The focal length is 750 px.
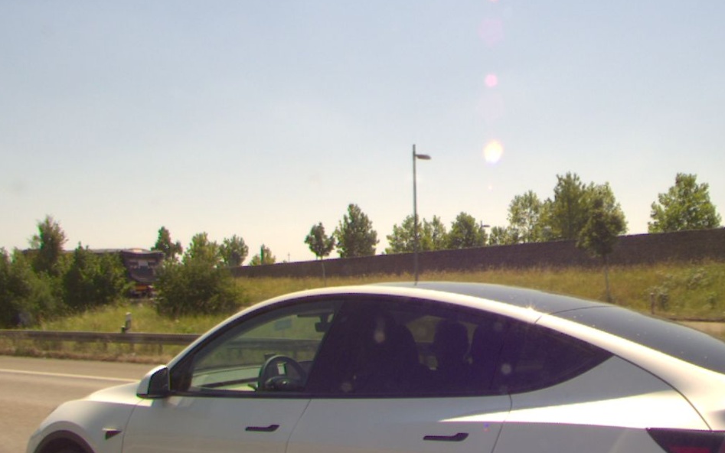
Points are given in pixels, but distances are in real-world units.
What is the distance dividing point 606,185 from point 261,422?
238 feet

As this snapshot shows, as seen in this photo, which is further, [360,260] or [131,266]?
[360,260]

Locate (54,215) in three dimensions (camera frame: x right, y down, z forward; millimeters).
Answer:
(-15076, -396, 40766)

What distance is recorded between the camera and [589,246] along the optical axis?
35998 millimetres

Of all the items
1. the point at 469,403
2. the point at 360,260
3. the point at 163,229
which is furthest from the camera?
the point at 163,229

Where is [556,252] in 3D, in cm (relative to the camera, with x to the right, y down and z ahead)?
(1197, 147, 4508)

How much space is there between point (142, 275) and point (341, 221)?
2280 centimetres

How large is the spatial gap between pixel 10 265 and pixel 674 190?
52.5 meters

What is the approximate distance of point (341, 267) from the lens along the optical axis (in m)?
62.1

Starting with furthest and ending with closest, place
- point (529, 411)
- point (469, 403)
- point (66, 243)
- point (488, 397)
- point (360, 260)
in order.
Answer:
1. point (360, 260)
2. point (66, 243)
3. point (529, 411)
4. point (469, 403)
5. point (488, 397)

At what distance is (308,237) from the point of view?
52.3 metres

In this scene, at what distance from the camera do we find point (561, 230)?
4742 centimetres

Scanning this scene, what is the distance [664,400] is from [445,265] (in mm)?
50498

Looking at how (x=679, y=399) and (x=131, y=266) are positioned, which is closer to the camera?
(x=679, y=399)

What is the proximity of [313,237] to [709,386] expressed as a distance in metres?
50.9

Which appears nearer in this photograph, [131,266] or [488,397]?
[488,397]

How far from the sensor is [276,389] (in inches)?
145

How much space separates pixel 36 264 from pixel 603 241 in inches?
1087

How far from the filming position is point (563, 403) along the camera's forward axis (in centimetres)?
259

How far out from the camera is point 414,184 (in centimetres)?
2792

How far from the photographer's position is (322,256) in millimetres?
52126

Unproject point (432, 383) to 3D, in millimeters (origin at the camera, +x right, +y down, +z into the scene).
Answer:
(291, 622, 3056)

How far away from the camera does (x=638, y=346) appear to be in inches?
102
